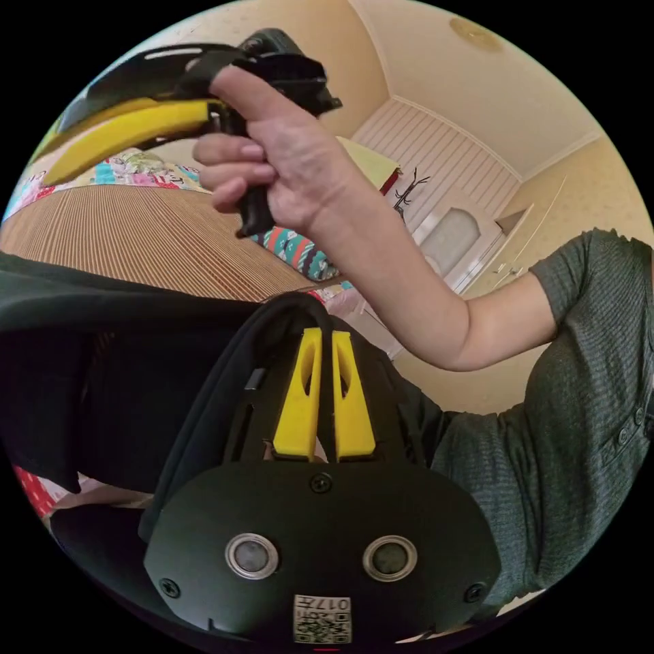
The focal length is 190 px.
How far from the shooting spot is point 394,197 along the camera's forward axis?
204.0cm

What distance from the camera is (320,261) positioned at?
25.22 inches

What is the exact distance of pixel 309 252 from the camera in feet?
2.074

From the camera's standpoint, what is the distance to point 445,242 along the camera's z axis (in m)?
2.080

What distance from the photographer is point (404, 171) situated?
1869mm

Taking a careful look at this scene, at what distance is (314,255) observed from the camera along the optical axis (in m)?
0.634

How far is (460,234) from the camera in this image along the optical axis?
1.962m

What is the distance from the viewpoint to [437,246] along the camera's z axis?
84.01 inches

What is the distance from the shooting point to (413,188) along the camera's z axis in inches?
75.77
